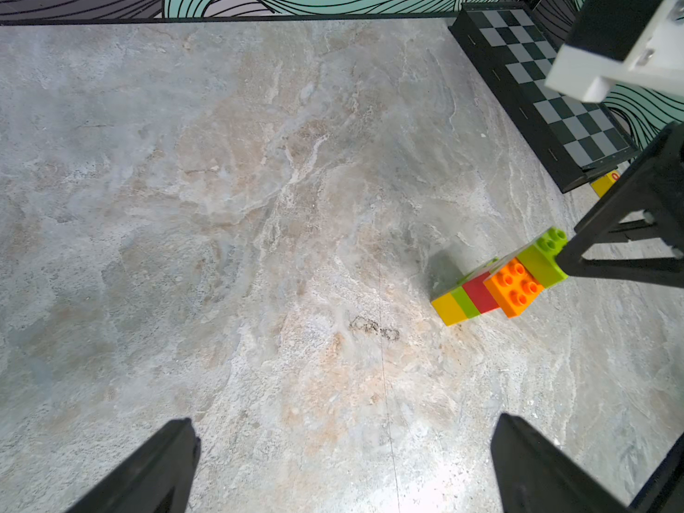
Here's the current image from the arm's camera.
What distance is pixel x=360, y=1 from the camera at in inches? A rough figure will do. 21 in.
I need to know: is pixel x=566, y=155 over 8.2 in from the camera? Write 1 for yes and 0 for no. 1
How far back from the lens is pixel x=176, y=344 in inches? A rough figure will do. 11 in.
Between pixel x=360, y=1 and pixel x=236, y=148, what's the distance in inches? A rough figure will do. 15 in.
